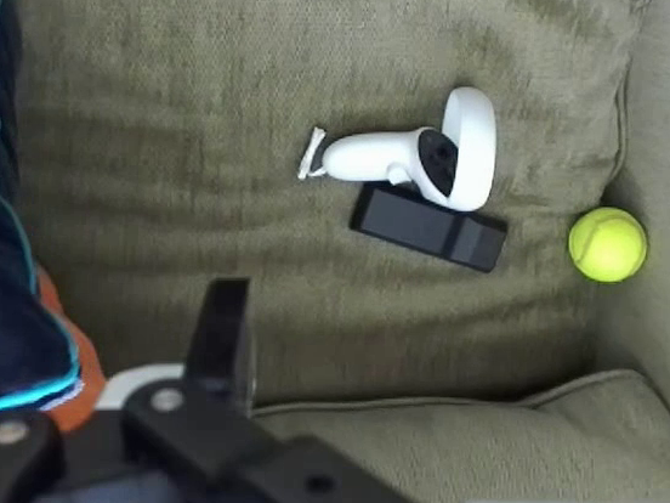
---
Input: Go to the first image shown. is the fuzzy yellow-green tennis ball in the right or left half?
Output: right
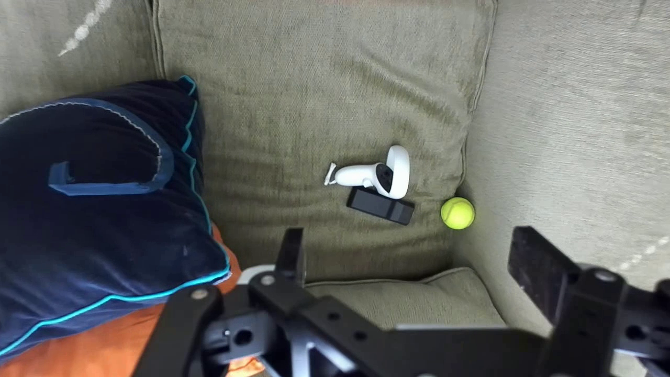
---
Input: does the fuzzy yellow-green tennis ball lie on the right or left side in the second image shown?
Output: right
